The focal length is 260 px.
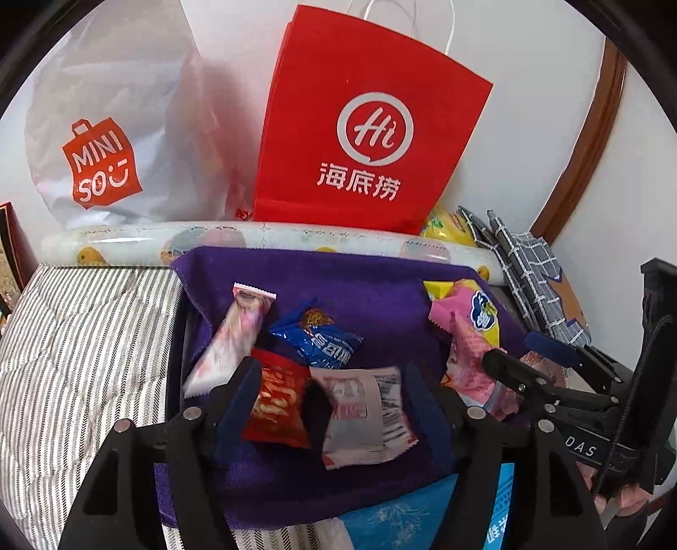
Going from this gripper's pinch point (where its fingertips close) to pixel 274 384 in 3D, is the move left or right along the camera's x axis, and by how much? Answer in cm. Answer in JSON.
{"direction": "left", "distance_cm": 3.5}

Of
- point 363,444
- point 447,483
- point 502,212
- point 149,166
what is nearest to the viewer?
point 447,483

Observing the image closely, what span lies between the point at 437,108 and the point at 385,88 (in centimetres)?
6.2

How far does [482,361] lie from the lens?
5.92 inches

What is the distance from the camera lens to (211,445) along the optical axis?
6.3 cm

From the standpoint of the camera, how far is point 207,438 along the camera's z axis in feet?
0.212

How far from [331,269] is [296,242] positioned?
42 mm

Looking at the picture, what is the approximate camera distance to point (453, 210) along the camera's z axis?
45.5 centimetres

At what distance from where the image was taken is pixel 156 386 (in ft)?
0.470

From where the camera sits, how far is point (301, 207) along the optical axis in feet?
0.924

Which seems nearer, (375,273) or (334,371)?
(334,371)

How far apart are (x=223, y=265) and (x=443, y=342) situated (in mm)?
218

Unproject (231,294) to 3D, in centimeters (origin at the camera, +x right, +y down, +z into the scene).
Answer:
(-8.8, 0.0, 21.1)

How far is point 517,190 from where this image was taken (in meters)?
0.440

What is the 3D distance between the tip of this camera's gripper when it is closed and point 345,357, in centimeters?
6.0

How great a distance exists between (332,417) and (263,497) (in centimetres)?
6.6

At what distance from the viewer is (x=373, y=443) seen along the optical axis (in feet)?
0.468

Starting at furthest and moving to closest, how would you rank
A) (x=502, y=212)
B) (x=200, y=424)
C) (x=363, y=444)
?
(x=502, y=212) > (x=363, y=444) > (x=200, y=424)

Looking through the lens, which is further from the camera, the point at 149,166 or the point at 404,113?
the point at 404,113

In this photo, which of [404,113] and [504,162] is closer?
[404,113]

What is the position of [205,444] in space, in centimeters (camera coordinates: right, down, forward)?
(-3.9, 4.6, 6.2)

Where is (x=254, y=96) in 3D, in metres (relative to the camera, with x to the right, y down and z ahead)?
(-0.102, -0.253, 0.248)

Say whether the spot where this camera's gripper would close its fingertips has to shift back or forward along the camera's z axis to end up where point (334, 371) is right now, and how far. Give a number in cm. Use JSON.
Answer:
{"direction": "forward", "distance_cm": 4.2}

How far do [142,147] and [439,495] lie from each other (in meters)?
0.317

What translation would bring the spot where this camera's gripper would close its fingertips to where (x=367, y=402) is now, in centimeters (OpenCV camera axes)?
(2.1, 3.3, 2.3)

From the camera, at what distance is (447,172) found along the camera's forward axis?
0.271m

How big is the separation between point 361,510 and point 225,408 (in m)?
0.075
